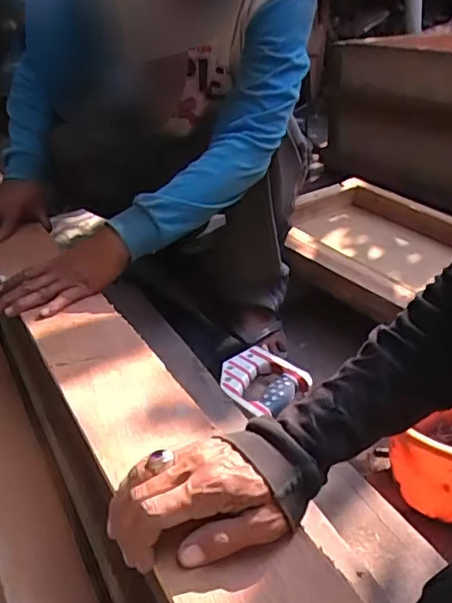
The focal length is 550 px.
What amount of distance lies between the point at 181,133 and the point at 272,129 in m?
0.31

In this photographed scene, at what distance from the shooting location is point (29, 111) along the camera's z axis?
0.99m

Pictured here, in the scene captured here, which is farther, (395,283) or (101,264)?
(395,283)

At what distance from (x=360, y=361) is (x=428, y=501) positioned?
392 mm

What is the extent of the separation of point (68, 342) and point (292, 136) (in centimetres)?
50.6

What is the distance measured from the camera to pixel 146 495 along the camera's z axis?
373mm

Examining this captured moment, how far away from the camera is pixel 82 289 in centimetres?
69.9

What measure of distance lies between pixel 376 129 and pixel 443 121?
7.12 inches

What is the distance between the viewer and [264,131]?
791 mm

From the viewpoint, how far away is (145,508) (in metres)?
0.35

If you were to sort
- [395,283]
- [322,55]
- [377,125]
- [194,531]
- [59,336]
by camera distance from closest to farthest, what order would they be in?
[194,531] → [59,336] → [395,283] → [377,125] → [322,55]

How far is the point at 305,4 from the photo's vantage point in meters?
0.82

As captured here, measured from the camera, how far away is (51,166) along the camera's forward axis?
1.03m

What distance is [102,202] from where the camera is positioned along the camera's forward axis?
1.18 m

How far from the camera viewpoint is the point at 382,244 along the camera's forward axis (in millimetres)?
1295

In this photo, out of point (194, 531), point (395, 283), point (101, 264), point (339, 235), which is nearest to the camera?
point (194, 531)

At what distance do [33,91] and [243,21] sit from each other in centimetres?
40.2

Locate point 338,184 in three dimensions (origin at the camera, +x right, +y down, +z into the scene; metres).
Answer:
(0.291, -0.301, 1.427)

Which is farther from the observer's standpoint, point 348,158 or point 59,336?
point 348,158

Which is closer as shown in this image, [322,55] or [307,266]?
[307,266]

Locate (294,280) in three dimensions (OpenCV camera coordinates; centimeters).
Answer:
(13.8, -4.3, 111.2)

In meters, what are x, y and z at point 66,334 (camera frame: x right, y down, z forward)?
(-0.179, 0.037, 0.623)

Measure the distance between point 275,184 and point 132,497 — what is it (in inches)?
25.31
